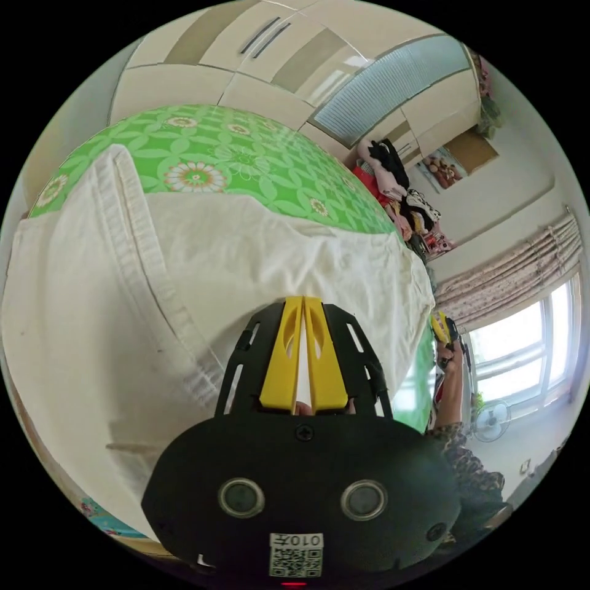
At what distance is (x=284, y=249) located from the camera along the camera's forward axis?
0.659 feet

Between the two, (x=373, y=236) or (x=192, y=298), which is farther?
(x=373, y=236)

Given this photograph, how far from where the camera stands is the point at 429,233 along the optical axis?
1.49 metres

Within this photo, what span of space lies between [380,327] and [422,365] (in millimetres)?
279

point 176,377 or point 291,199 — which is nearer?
point 176,377

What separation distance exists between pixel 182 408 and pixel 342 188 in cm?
61.0

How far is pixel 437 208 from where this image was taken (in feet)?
4.54

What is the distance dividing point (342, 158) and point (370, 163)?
22.7cm

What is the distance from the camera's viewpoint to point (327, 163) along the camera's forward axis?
0.51 metres

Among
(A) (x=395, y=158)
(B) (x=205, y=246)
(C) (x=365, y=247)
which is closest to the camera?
(B) (x=205, y=246)

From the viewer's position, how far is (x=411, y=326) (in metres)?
0.39

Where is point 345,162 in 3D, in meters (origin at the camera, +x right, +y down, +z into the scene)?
(0.365, -1.023, 1.011)

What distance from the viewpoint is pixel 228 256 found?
15.8cm

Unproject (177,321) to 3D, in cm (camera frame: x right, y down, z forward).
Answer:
(-9.1, 1.6, 11.3)

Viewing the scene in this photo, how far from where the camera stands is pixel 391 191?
94.8 cm

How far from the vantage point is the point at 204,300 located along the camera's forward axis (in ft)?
0.43

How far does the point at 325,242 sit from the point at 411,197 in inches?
64.75

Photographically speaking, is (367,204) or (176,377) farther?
(367,204)

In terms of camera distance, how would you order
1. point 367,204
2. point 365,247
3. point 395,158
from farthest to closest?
point 395,158 > point 367,204 > point 365,247

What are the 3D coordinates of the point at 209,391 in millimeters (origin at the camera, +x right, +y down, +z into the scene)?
(-67, 70, 113)

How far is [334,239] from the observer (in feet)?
0.91

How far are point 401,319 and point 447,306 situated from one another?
5.270ft

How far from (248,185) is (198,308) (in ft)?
0.71
